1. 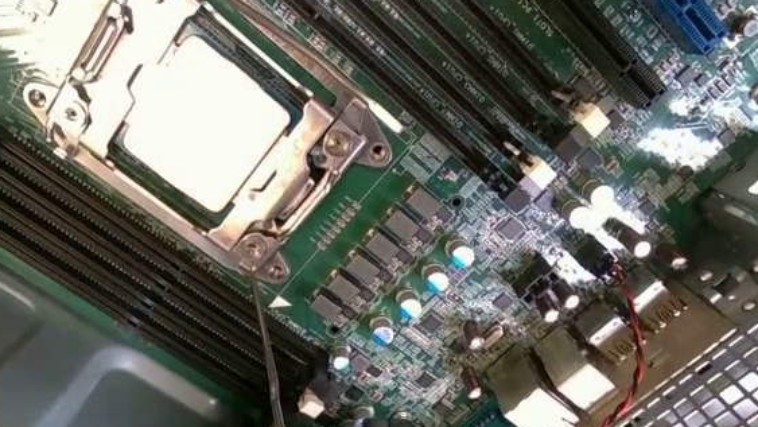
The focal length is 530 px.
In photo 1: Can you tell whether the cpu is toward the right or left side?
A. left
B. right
A.
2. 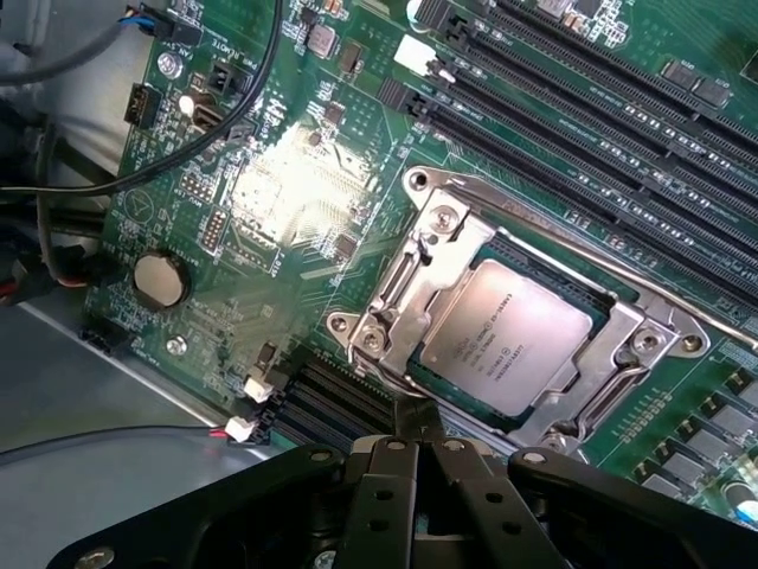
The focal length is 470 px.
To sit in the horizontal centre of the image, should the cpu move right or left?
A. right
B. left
B.
